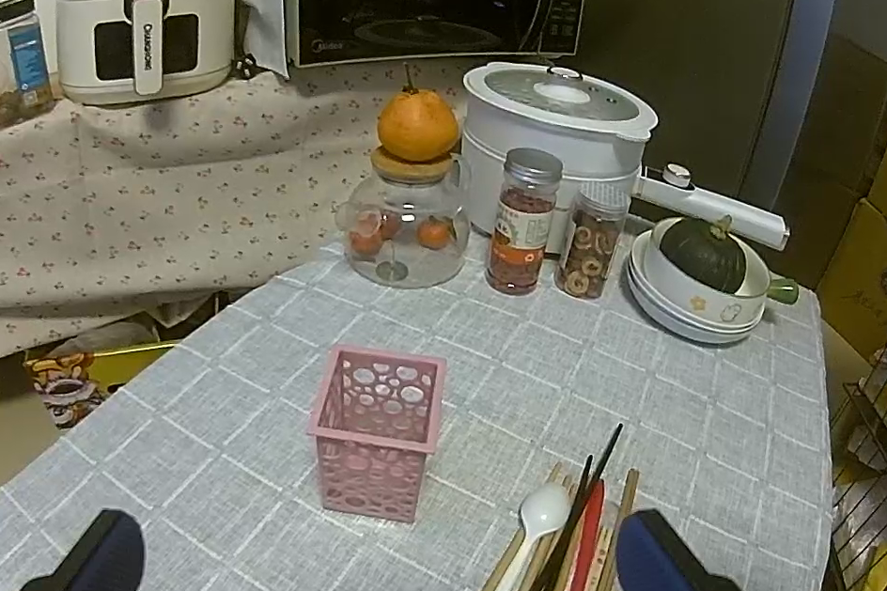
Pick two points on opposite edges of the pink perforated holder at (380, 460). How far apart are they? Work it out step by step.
True span ≈ 11.6 cm
Opposite edges: (359, 513), (386, 351)
Span in pixels = √((386 − 359)² + (513 − 351)²) = 164 px
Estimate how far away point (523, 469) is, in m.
0.444
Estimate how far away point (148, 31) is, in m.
0.521
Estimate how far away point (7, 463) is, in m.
0.709
